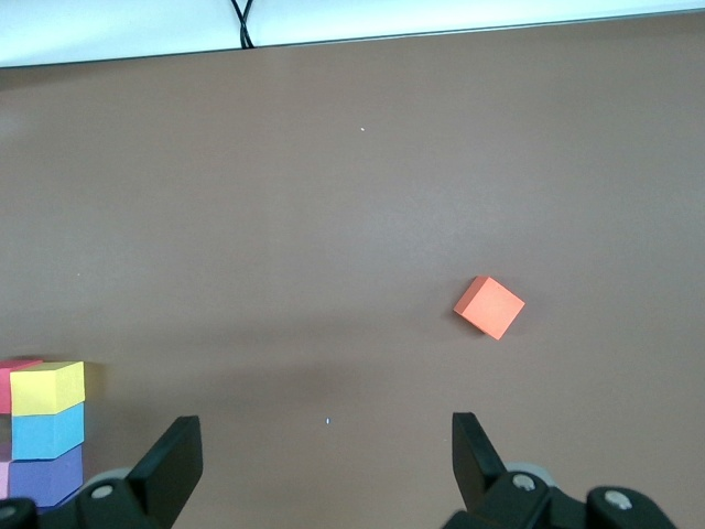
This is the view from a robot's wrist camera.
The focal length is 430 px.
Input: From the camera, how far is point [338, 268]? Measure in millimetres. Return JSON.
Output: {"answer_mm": 624}
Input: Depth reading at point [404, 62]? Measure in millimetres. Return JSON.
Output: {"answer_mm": 623}
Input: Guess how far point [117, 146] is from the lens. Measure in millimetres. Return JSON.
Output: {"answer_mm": 637}
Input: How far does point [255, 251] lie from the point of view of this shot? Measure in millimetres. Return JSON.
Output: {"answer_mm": 629}
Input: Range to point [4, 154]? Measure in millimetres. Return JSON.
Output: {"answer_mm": 643}
